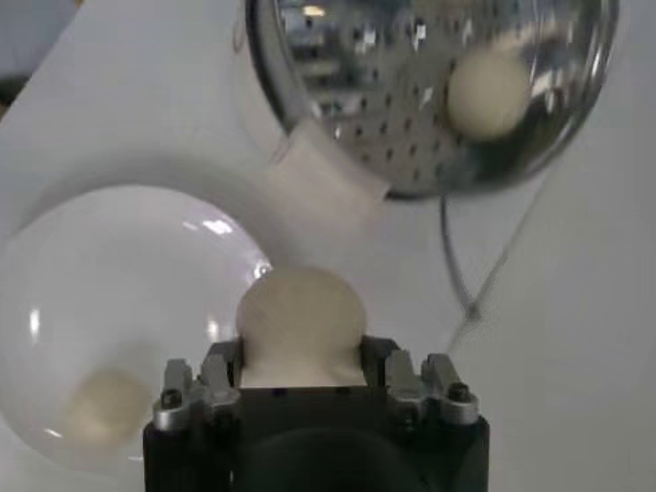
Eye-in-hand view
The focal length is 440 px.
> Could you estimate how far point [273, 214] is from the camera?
20.5 in
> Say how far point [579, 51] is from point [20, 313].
23.0 in
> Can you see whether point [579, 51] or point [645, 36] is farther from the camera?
point [645, 36]
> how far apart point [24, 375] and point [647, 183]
34.3 in
